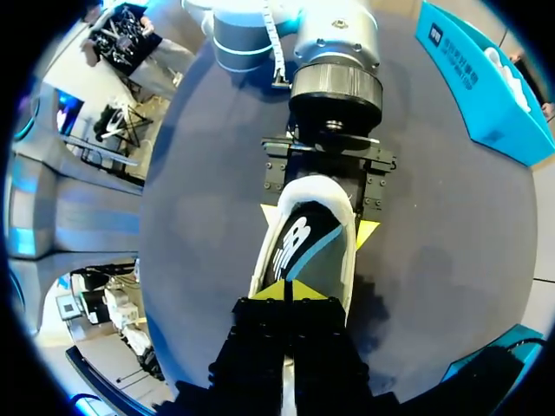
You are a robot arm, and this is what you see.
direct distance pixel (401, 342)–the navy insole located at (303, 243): 234 millimeters.
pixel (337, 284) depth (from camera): 125 millimeters.
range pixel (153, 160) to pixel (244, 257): 301 millimeters.
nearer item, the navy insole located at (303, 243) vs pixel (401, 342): The navy insole located at (303, 243).
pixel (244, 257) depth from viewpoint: 235 millimeters.
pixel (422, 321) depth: 173 millimeters.
